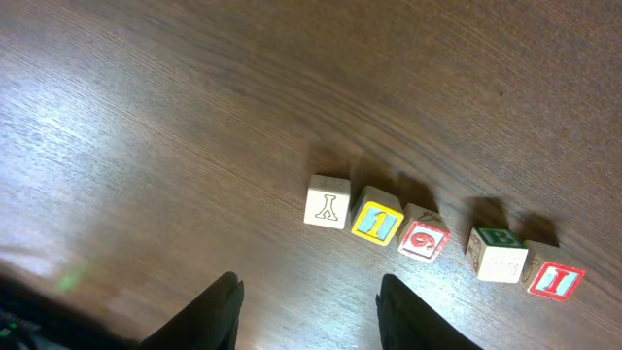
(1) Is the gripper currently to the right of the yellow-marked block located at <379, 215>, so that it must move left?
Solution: no
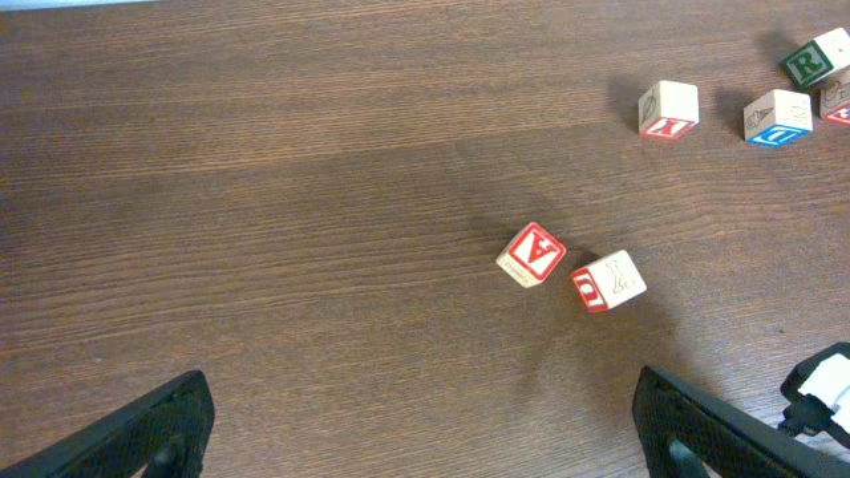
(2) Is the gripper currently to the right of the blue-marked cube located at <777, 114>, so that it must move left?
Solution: no
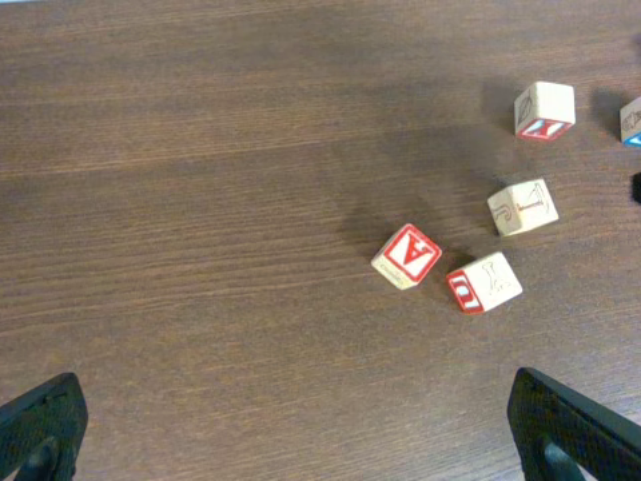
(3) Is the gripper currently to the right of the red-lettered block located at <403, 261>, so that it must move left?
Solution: no
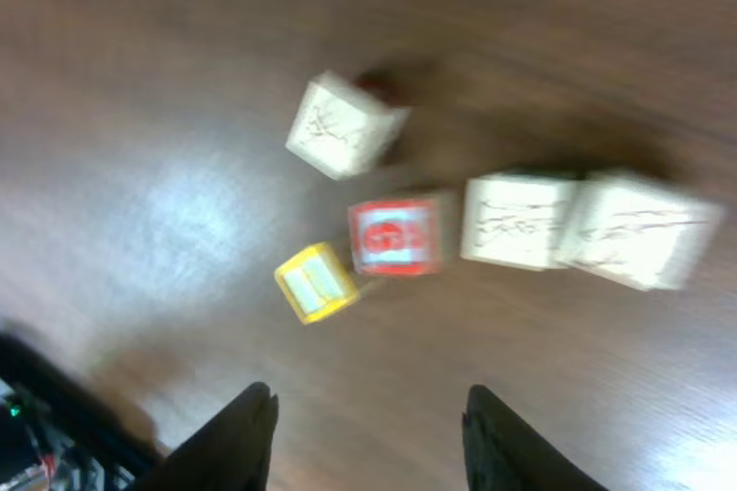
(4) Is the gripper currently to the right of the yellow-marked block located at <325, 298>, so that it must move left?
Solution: yes
